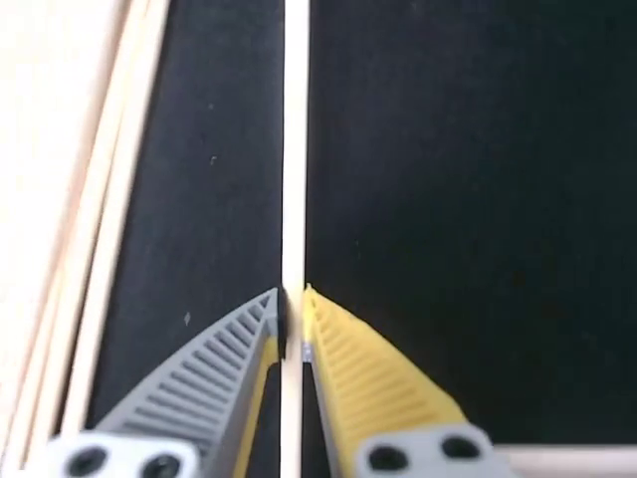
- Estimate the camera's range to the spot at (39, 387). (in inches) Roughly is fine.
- It's roughly 5 in from the lens.
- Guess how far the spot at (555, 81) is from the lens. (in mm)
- It's 130 mm away.
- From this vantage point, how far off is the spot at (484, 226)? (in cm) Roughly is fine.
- 14 cm.
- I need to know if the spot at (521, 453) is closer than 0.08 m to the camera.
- no
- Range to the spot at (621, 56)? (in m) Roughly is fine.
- Looks like 0.13 m.
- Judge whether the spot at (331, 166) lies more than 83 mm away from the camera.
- yes
